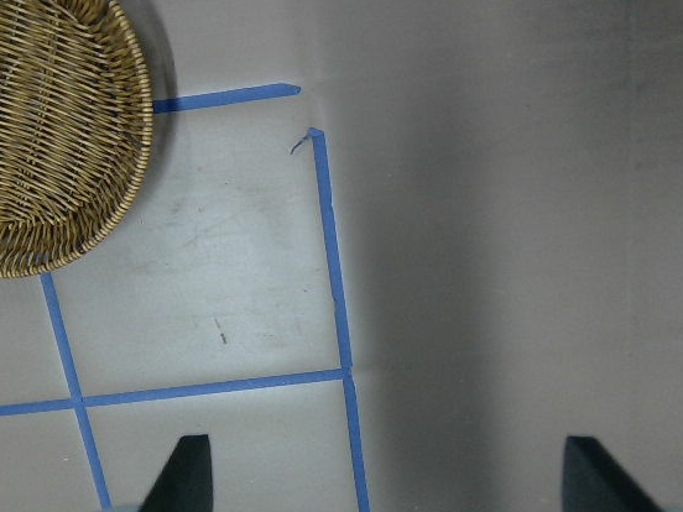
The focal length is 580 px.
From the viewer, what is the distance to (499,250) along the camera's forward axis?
1.538 ft

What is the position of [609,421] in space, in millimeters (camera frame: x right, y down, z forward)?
(238, 147, 514)

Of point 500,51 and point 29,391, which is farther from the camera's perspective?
point 29,391

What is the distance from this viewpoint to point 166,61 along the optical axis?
16.80 inches

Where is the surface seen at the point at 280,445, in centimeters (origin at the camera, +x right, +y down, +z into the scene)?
(-5.5, 17.2, 51.9)

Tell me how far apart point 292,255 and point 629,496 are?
14.77 inches

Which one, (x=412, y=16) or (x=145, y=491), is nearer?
(x=412, y=16)

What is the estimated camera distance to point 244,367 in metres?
0.498

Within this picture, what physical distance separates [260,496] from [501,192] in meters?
0.349

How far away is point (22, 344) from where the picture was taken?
0.491m

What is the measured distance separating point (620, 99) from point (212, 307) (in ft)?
1.176

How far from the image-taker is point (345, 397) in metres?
0.506

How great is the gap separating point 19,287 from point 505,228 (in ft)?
1.318

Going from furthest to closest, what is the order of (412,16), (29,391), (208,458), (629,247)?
(29,391) → (629,247) → (412,16) → (208,458)

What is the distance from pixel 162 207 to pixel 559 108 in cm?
31.5

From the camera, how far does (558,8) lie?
0.417 metres

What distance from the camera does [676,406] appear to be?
0.510m

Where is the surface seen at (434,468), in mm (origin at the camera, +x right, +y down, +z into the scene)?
(85, 194, 527)

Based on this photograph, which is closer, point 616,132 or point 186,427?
point 616,132

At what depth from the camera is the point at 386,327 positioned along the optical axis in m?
0.488

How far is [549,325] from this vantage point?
1.602ft

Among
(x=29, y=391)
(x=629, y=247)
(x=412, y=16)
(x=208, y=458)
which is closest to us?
(x=208, y=458)

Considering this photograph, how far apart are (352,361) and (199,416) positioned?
0.476 ft
